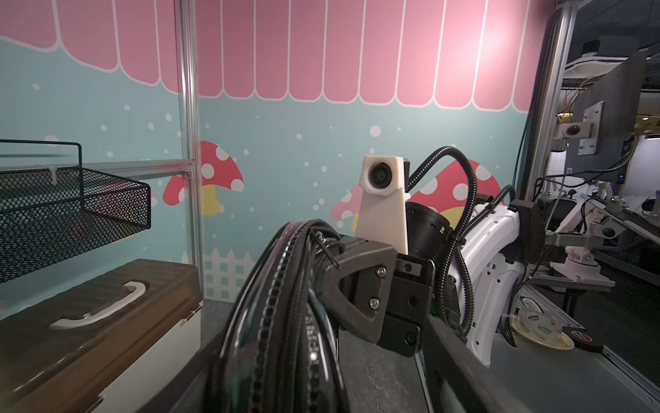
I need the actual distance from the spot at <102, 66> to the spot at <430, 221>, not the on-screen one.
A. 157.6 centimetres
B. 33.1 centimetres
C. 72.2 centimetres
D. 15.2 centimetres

C

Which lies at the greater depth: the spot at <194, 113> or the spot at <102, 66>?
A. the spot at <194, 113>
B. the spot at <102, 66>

A

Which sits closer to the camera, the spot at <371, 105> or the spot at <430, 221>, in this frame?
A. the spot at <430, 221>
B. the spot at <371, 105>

A

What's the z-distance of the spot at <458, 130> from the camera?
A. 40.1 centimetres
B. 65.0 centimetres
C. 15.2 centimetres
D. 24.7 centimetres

B

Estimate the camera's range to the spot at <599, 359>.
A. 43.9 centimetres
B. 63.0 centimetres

B

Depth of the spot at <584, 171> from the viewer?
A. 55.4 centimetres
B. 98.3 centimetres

A

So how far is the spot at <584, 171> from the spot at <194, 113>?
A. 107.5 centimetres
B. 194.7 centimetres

A

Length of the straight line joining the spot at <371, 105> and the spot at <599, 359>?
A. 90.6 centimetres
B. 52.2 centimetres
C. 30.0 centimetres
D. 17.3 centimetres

A

